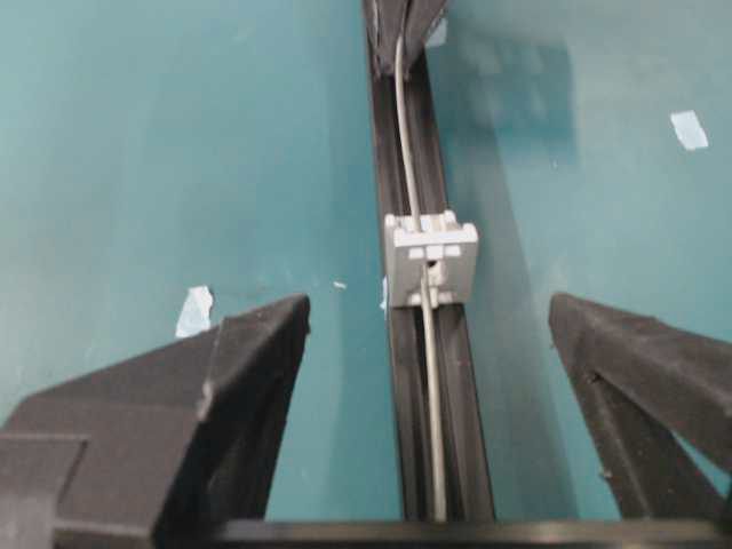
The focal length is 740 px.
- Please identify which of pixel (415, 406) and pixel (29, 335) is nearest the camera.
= pixel (415, 406)
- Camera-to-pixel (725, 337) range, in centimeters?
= 22.4
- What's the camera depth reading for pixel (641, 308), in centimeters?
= 23.1
